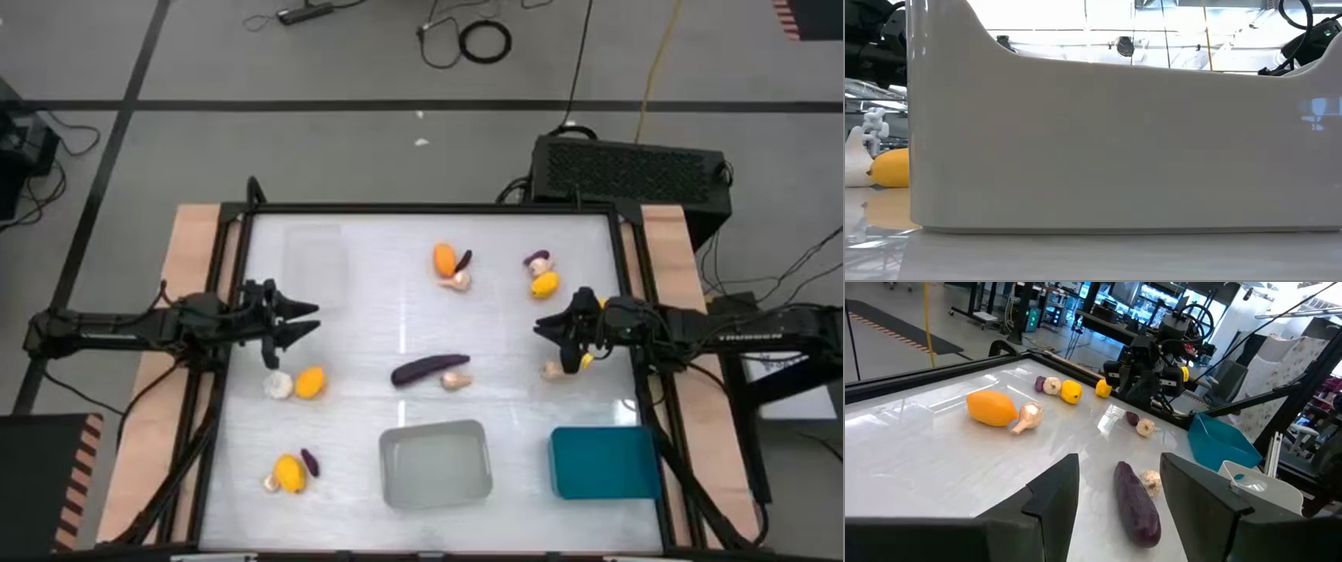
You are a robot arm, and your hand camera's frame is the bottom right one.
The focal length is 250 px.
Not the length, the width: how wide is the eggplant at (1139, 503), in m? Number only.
0.043
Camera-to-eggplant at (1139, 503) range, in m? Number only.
0.296
